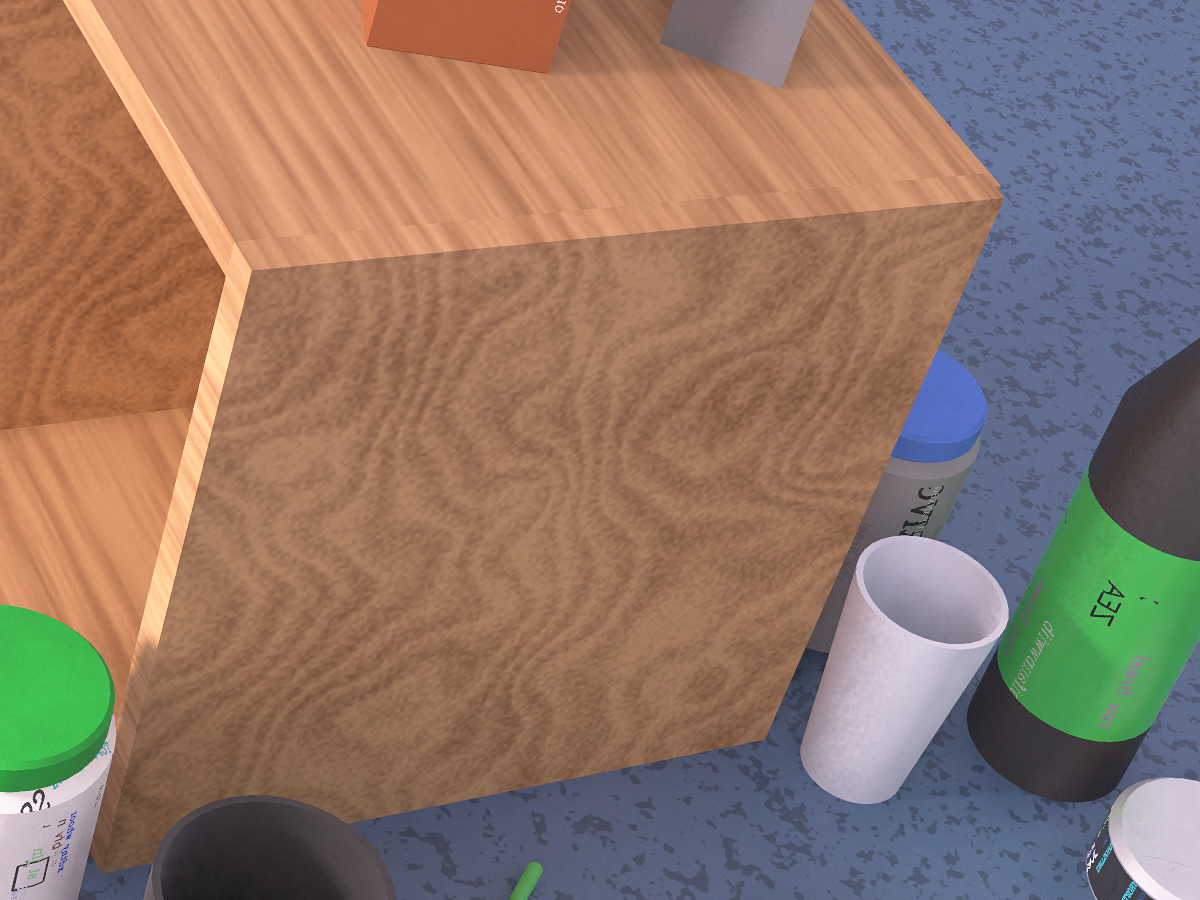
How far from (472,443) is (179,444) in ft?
0.94

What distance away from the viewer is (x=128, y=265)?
1277 millimetres

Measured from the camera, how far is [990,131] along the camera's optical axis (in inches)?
68.97

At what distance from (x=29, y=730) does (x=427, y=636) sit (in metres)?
0.19

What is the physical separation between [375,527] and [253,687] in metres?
0.08

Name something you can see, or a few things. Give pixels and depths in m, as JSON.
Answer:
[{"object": "cup", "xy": [897, 668], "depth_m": 1.240}]

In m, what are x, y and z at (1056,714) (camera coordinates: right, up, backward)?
(0.198, -0.115, -1.307)

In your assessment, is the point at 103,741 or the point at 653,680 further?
the point at 653,680

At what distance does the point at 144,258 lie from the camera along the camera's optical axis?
4.193 feet

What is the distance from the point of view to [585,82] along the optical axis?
1.11 metres

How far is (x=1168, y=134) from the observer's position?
180.5 centimetres

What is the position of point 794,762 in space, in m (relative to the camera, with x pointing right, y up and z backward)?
(0.085, -0.136, -1.309)

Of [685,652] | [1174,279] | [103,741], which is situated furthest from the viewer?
[1174,279]

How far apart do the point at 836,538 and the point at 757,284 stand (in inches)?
6.78

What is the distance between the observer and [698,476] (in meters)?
1.16

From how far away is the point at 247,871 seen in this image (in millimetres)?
1078

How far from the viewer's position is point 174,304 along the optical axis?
1.30 metres

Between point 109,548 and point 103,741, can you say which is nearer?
point 103,741
